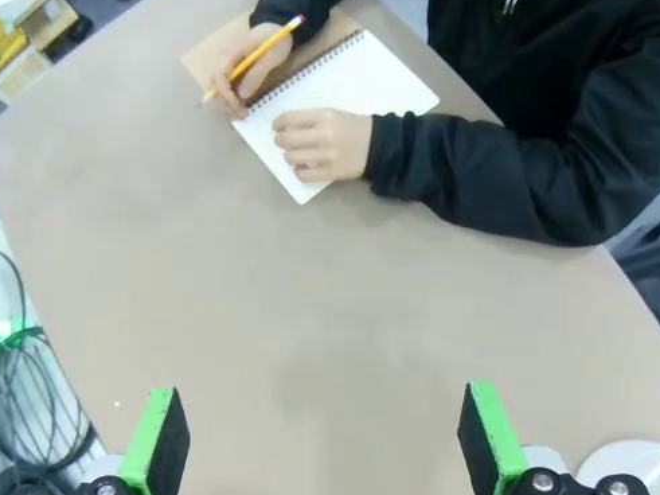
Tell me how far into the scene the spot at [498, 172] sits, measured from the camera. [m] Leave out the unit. 0.460
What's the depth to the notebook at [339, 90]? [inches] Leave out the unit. 22.5
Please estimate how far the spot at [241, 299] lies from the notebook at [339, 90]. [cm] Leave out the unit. 27.1
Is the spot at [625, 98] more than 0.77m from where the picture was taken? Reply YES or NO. NO
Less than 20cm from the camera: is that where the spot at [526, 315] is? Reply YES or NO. NO
